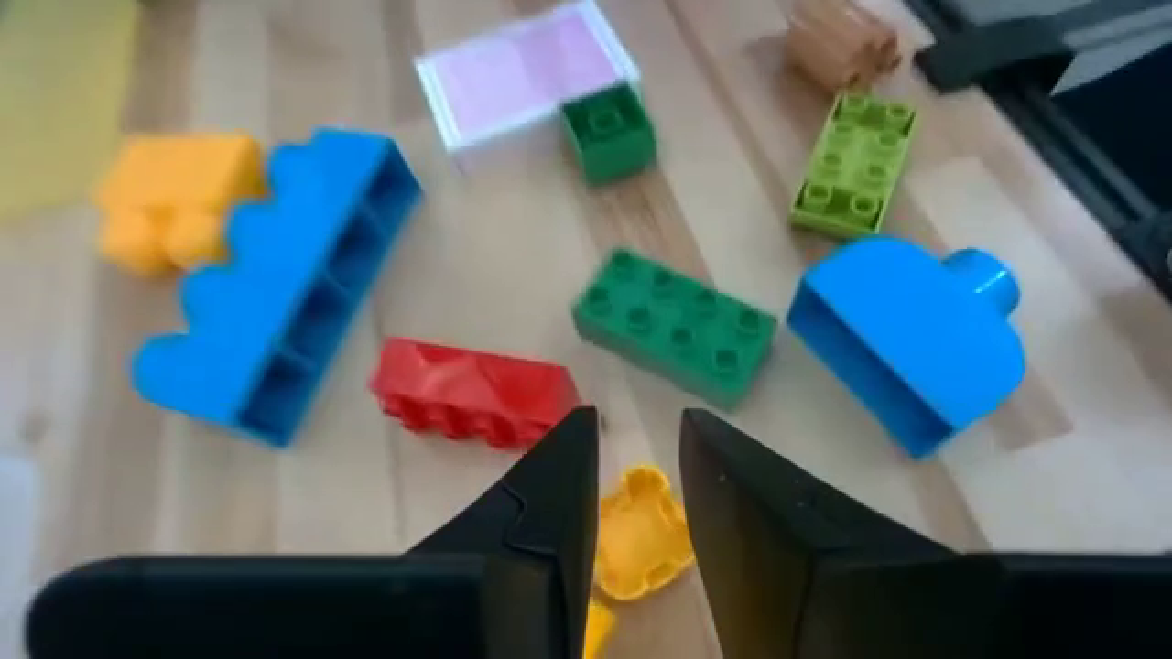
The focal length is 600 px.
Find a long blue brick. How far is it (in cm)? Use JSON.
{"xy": [275, 301], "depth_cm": 21.2}
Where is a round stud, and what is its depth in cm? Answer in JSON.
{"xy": [987, 280], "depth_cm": 18.6}
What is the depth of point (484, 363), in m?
0.192
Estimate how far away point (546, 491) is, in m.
0.072
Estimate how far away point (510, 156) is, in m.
0.267
